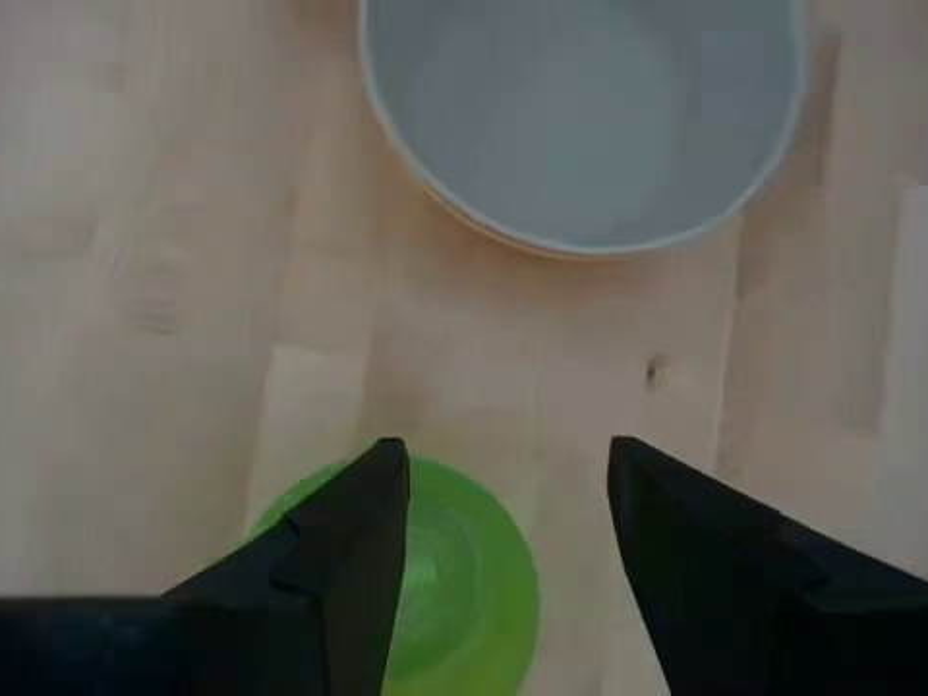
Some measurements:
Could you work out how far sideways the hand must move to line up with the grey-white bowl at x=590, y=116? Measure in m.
I'd say 0.052 m to the right.
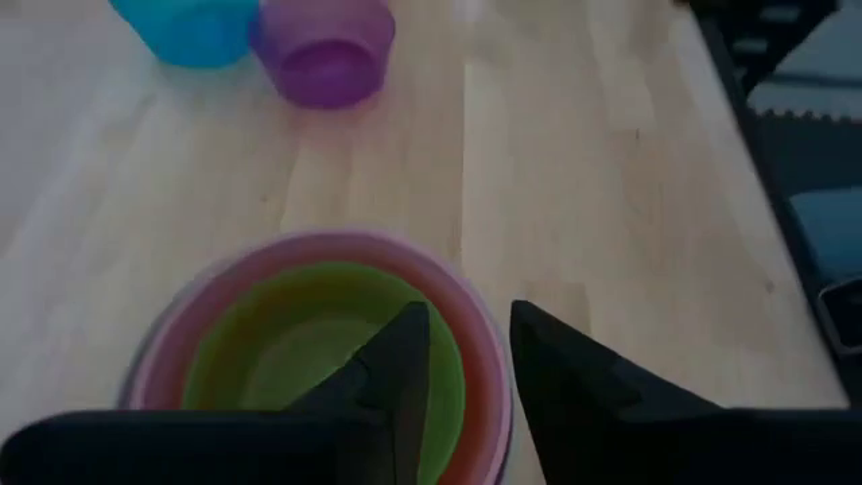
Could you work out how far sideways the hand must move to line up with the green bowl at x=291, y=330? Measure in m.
I'd say 0.084 m to the left.
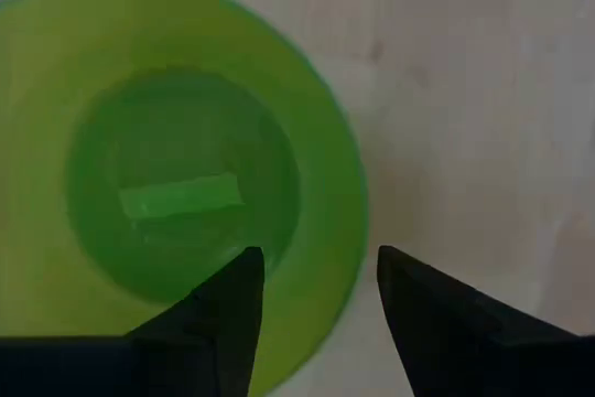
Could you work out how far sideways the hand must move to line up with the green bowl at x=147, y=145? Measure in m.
I'd say 0.067 m to the left.
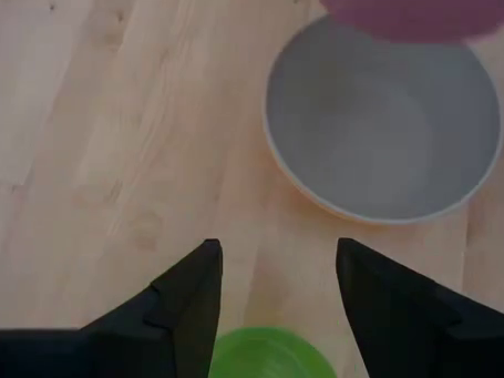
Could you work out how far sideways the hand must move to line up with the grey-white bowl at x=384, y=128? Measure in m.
I'd say 0.109 m to the right.
